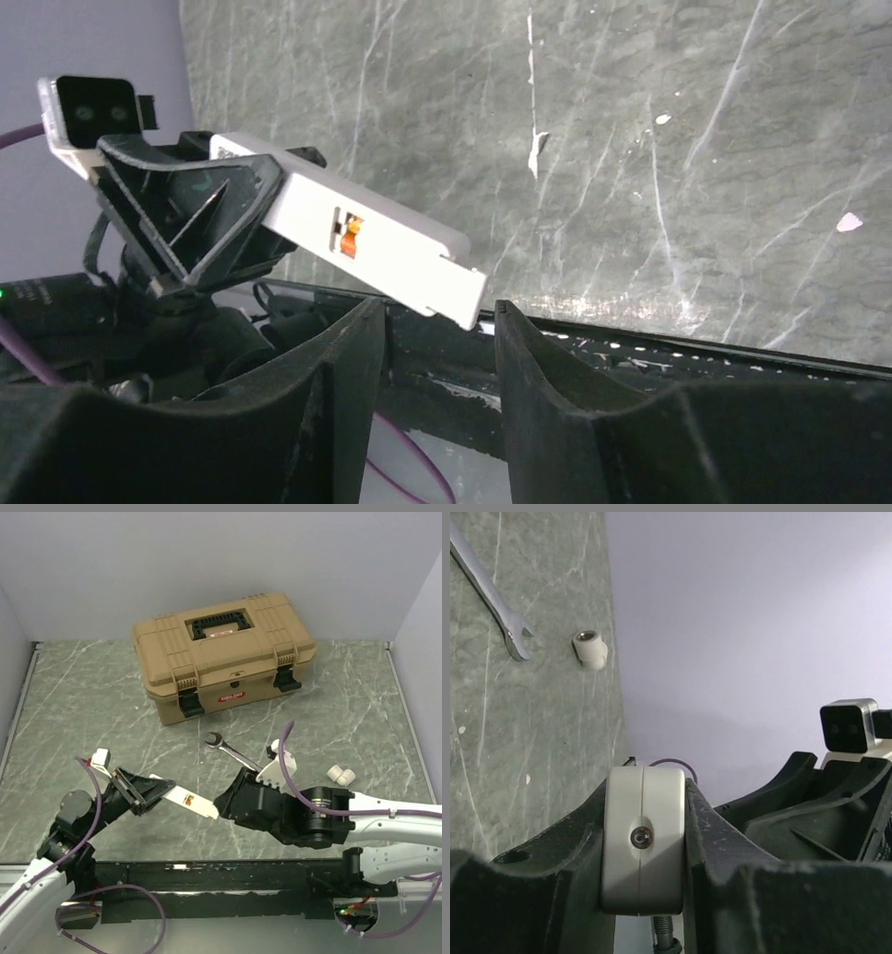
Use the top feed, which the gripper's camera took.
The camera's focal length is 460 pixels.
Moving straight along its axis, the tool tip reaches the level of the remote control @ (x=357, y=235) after 5.4 cm.
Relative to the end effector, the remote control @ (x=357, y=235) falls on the left.
